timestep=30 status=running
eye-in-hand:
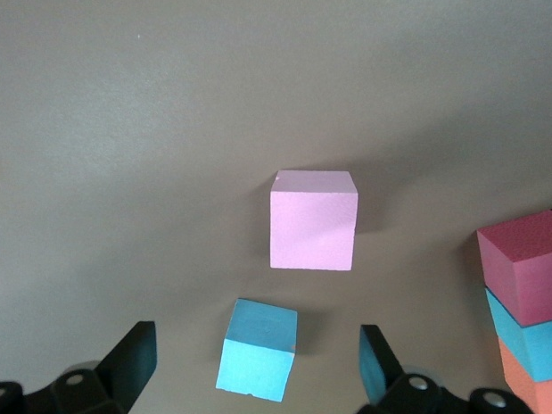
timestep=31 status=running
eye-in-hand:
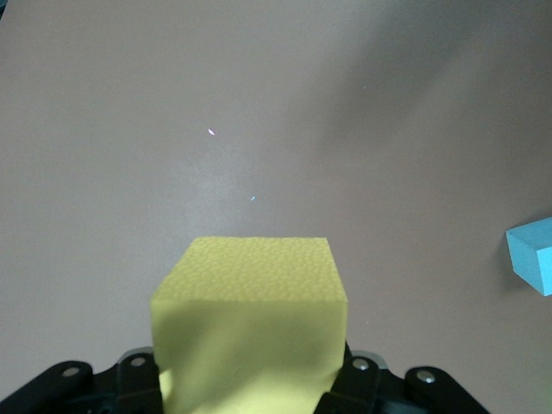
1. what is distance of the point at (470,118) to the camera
14.8 inches or so.
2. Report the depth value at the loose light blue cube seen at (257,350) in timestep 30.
11.5 inches or so.
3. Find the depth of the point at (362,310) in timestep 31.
18.1 inches or so.
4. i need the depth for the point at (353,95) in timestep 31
Roughly 14.9 inches from the viewpoint.
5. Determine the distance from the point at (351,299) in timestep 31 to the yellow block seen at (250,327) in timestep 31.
14.8 inches or so.
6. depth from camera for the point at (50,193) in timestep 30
The camera is 12.6 inches from the point at (50,193) in timestep 30.
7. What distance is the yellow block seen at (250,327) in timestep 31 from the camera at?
Approximately 4.1 inches.
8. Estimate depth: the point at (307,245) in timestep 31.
5.9 inches or so.
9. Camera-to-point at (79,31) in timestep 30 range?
I'd say 10.6 inches.
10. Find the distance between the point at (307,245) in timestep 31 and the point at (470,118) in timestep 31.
About 12.7 inches, straight-line.
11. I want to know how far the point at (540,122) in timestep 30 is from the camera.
Close to 10.4 inches.
